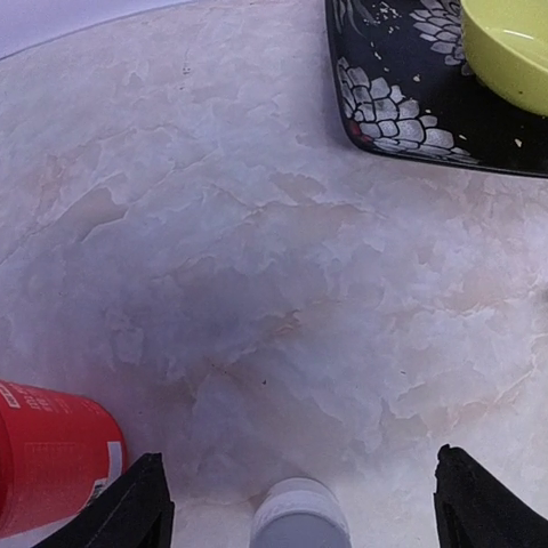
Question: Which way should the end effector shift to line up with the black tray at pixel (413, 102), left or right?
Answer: Right.

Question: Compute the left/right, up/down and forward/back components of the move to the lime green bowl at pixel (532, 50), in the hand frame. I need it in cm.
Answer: Right 16.8 cm, up 13.2 cm and forward 20.7 cm.

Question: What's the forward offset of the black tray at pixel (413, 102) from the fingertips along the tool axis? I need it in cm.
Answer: 17.3 cm.

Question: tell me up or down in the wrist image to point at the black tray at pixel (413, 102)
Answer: Up.

